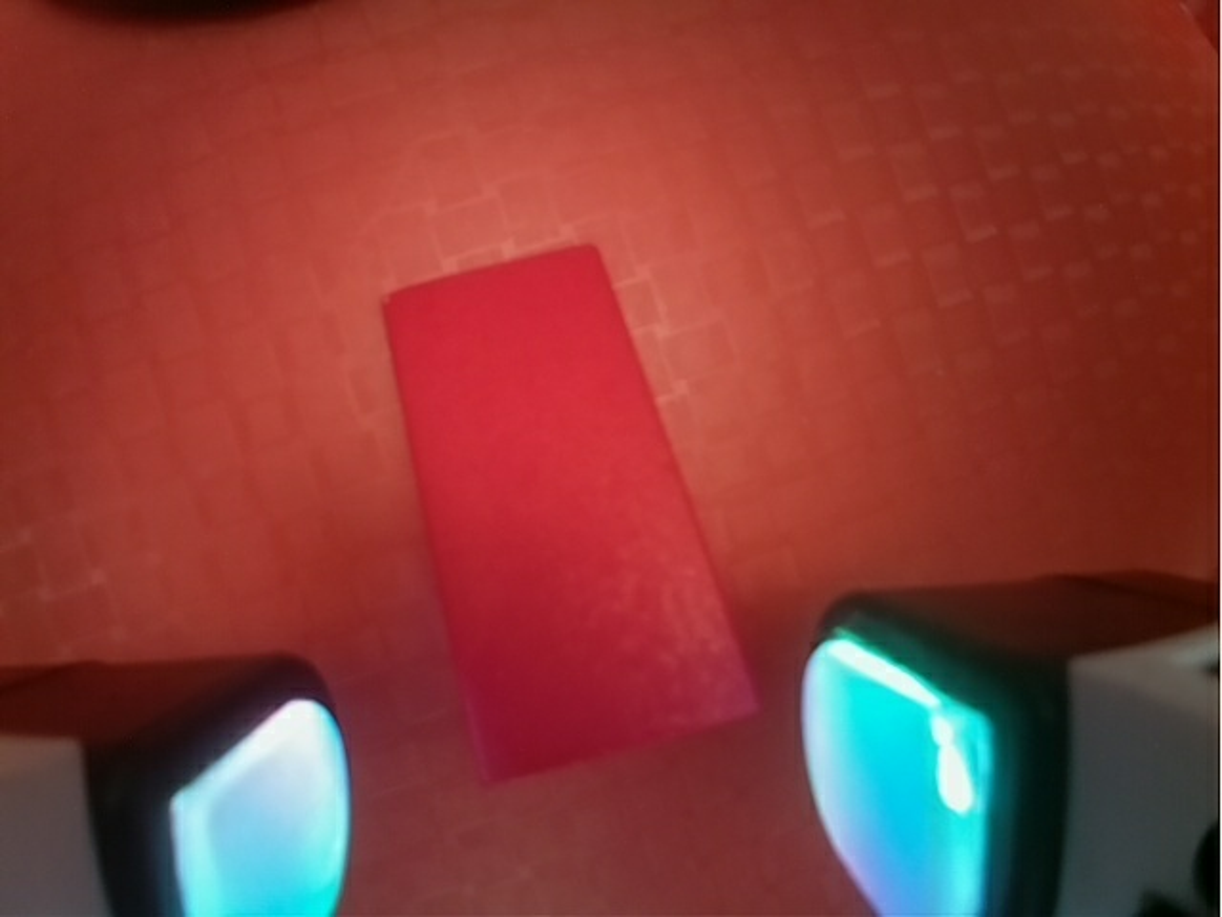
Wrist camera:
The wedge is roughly 2.9 centimeters across.
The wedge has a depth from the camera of 7.2 centimeters.
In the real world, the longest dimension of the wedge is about 5.8 centimeters.
